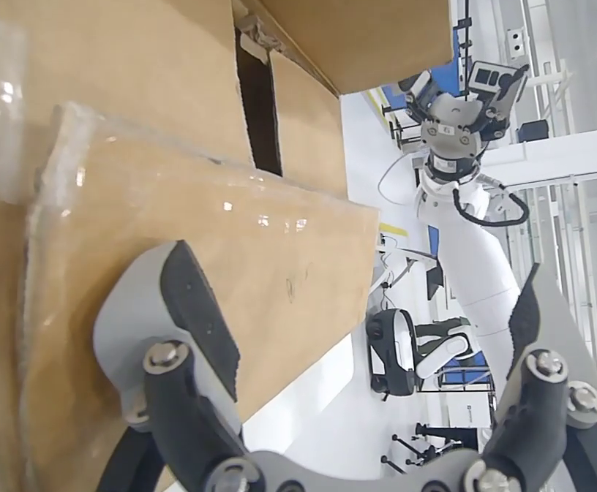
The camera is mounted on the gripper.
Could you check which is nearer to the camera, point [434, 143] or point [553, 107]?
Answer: Point [434, 143].
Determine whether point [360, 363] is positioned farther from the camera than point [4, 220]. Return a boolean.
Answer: True
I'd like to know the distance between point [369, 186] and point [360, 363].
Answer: 1.73 metres.
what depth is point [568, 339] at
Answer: 0.08 metres.
